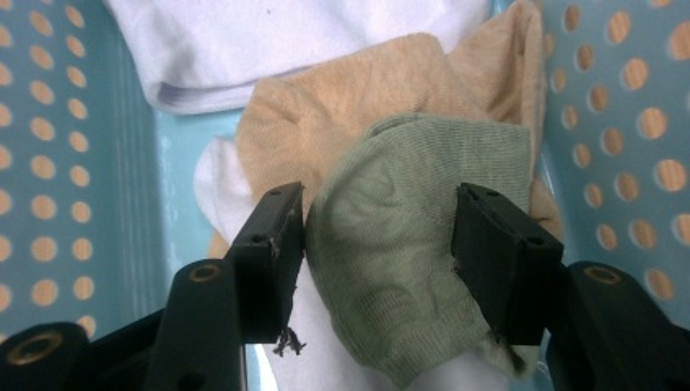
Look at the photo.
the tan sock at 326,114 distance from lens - 143 millimetres.
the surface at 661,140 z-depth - 96 millimetres.
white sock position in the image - 285,33
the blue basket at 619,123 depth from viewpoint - 109 millimetres.
